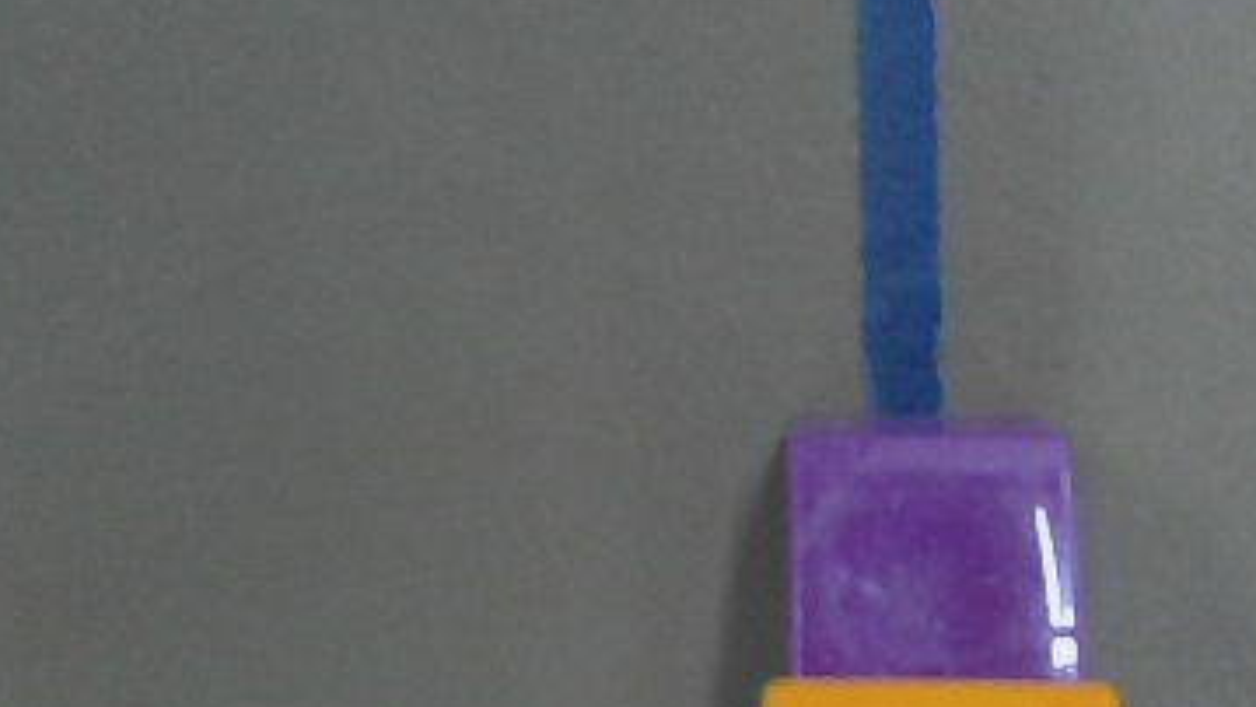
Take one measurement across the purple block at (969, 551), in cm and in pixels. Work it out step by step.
Actual span ≈ 3.1 cm
Edge pixels: (792, 551), (1072, 551)
Span in pixels = 1072 - 792 = 280 px
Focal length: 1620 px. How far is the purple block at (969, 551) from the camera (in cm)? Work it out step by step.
Distance = focal length * actual span / span in pixels = 1620 * 3.1 / 280 = 17.9 cm
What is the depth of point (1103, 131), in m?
0.199
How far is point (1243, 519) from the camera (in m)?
0.200
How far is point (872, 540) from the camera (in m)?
0.181
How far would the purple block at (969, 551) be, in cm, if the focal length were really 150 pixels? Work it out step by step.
Distance = focal length * actual span / span in pixels = 150 * 3.1 / 280 = 1.7 cm
